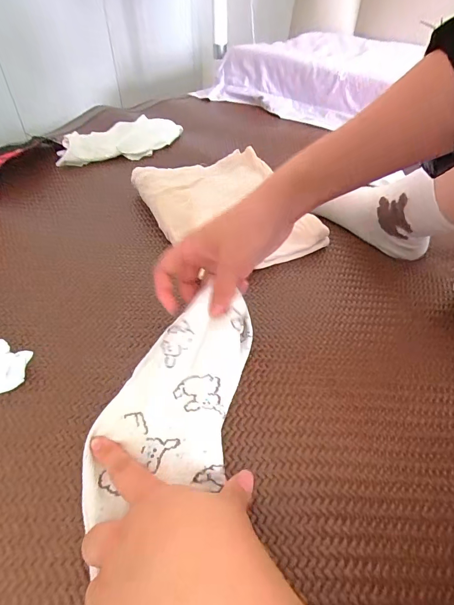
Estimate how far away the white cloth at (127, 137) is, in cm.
60.4
